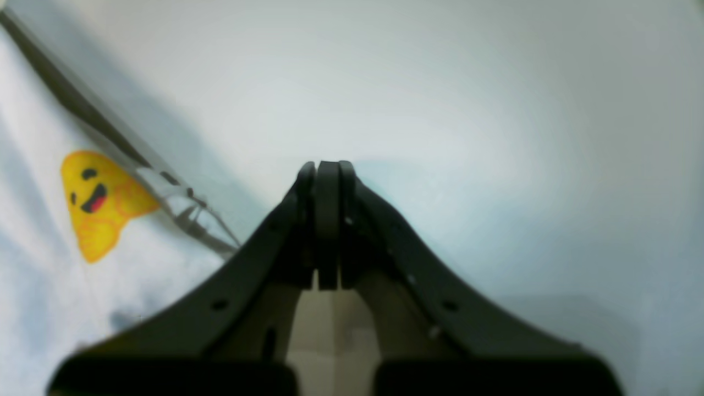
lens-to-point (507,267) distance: 14.7 centimeters
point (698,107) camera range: 13.8 centimeters
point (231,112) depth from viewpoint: 15.9 centimeters
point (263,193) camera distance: 15.6 centimeters
